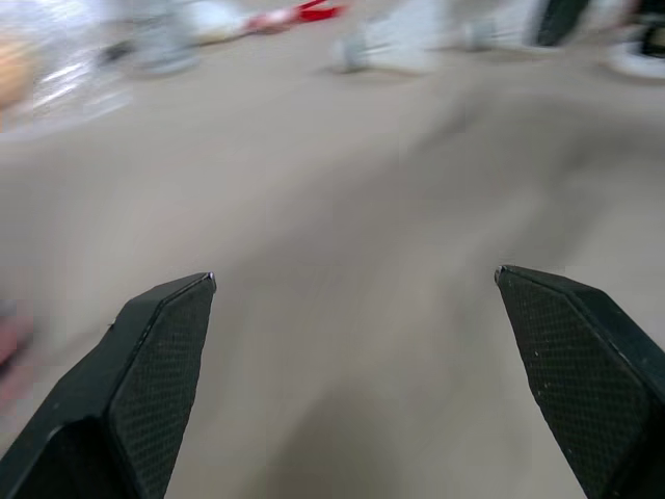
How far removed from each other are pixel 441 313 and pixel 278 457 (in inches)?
2.80

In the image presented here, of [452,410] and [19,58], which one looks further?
[19,58]

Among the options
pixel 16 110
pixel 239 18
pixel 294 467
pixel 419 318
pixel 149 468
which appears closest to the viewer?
pixel 149 468

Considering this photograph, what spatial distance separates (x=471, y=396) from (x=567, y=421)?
0.123 ft

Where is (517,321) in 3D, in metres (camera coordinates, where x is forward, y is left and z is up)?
(0.094, -0.042, -0.017)

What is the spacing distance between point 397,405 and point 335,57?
0.348 m

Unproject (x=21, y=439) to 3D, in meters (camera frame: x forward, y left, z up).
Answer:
(0.054, 0.041, -0.025)

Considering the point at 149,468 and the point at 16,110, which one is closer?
the point at 149,468

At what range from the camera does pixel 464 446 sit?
3.81 inches

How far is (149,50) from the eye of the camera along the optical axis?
0.351m

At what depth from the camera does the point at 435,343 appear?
13.1 cm

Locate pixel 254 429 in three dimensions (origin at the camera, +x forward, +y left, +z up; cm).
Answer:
(10.7, 2.1, -4.8)

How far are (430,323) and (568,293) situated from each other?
2.63 inches

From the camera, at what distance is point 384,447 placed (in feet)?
0.344

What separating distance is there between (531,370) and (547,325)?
12mm

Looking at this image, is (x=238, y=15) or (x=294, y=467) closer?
(x=294, y=467)

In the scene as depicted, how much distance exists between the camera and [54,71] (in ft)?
1.026

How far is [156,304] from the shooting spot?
0.244 ft

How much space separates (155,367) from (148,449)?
0.49 inches

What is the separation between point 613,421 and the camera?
0.062 m

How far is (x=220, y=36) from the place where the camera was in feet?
1.463

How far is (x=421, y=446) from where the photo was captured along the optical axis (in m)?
0.102

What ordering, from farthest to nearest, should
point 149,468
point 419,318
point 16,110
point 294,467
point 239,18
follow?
point 239,18
point 16,110
point 419,318
point 294,467
point 149,468
